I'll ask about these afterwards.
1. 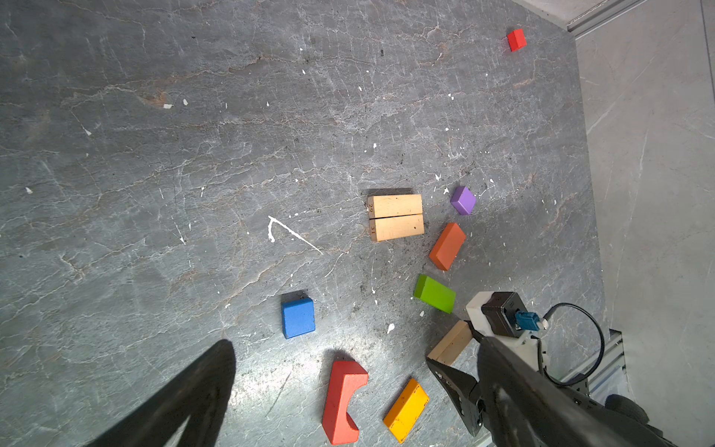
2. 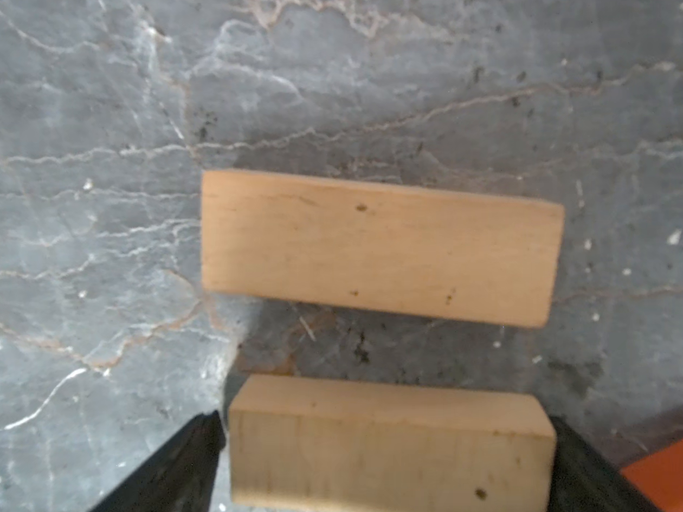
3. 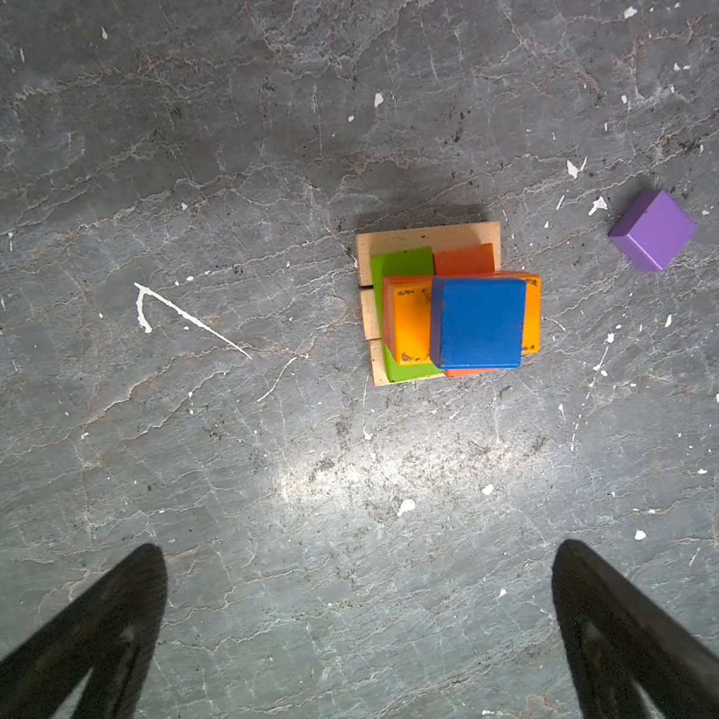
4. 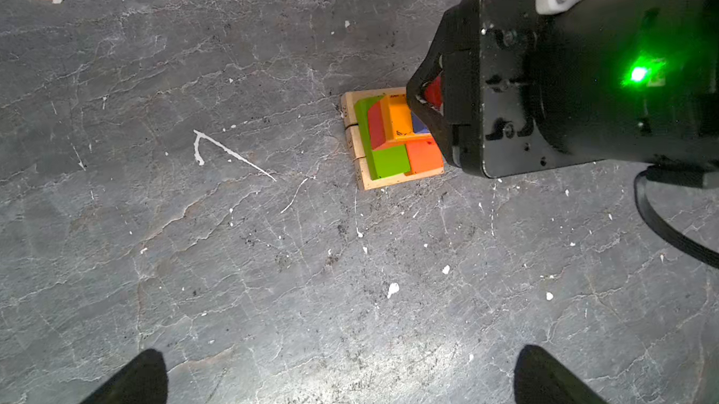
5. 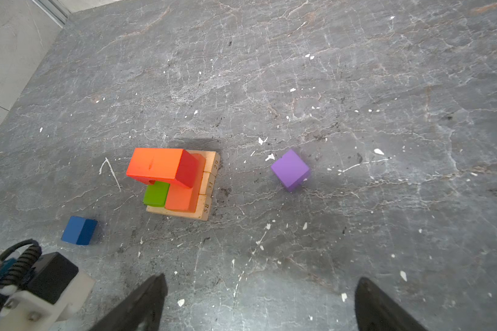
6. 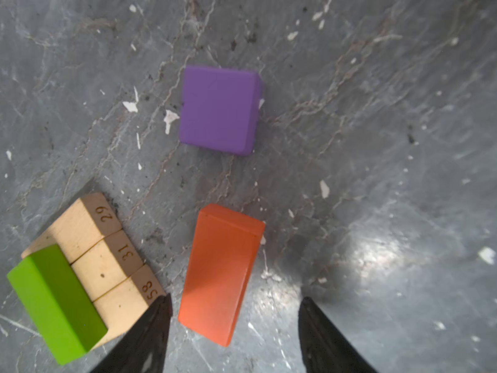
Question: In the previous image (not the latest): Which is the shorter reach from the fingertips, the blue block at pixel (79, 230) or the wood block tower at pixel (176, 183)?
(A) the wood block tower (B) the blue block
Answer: (A) the wood block tower

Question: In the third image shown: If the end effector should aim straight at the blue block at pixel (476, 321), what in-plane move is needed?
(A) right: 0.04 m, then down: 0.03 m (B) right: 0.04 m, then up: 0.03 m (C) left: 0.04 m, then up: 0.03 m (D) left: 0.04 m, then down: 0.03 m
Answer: (B) right: 0.04 m, then up: 0.03 m

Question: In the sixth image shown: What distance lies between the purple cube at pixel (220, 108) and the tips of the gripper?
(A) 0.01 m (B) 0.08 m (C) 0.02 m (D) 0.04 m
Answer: (B) 0.08 m

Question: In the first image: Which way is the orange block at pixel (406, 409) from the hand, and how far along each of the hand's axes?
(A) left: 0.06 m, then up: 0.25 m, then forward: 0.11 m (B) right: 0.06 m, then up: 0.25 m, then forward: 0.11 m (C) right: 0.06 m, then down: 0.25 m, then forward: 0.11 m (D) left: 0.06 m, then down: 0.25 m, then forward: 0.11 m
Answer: (C) right: 0.06 m, then down: 0.25 m, then forward: 0.11 m

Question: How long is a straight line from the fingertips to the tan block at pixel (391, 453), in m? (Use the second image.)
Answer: 0.02 m.

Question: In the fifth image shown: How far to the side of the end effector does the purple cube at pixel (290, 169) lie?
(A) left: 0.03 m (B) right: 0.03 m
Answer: (B) right: 0.03 m

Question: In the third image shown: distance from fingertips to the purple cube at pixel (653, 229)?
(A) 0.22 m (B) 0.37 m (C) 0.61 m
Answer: (A) 0.22 m

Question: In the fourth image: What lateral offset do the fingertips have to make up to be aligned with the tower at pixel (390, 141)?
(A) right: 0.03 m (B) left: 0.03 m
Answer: (A) right: 0.03 m

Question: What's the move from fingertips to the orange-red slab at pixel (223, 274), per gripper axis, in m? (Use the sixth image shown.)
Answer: Left: 0.00 m, then up: 0.01 m, then forward: 0.01 m.

